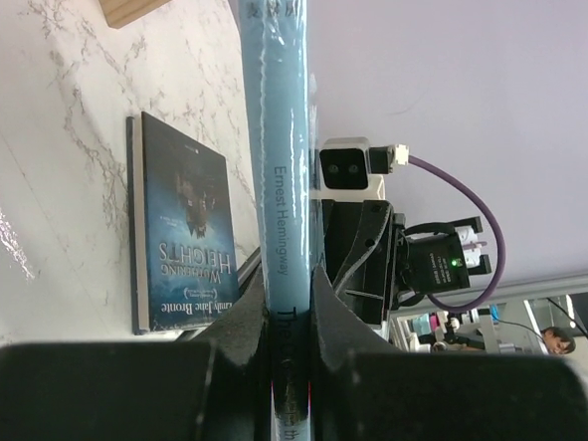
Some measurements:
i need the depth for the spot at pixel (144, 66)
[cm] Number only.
44.3
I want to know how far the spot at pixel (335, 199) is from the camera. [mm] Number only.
347
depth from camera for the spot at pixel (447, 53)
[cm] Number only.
66.5
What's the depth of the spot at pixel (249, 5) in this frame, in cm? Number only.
7.7
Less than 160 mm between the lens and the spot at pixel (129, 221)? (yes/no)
No.
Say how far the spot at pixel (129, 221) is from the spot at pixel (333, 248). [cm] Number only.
19.8
